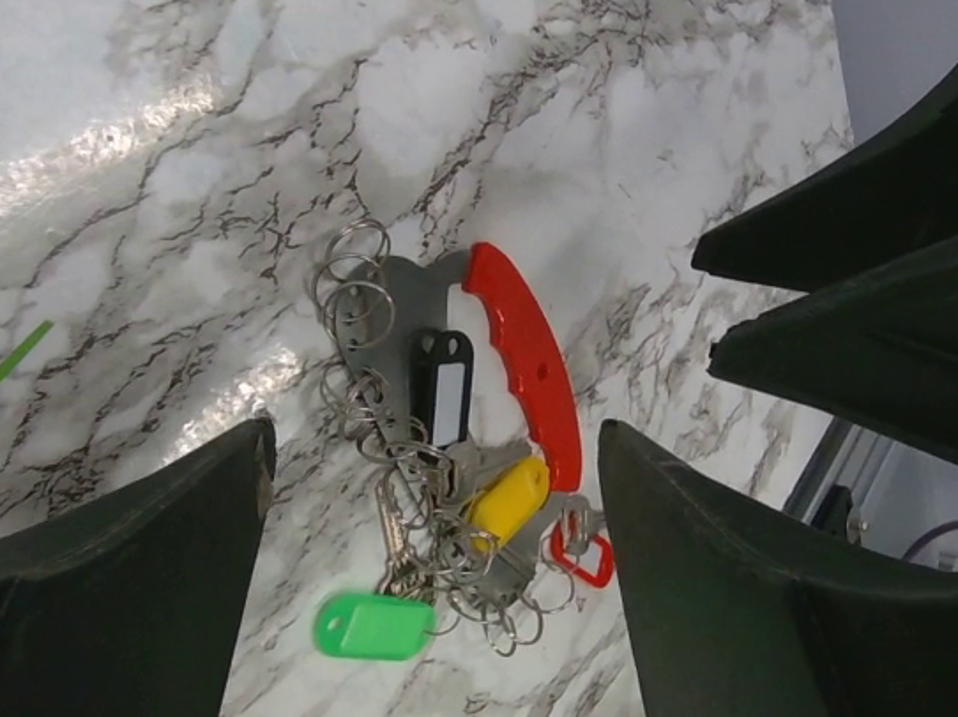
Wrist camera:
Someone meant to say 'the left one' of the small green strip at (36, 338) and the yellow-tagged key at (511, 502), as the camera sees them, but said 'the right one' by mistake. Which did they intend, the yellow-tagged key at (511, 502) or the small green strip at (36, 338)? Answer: the small green strip
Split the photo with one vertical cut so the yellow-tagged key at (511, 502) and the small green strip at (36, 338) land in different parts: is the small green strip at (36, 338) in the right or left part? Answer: left
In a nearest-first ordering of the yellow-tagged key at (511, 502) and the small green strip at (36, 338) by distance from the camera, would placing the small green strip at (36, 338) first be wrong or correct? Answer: correct
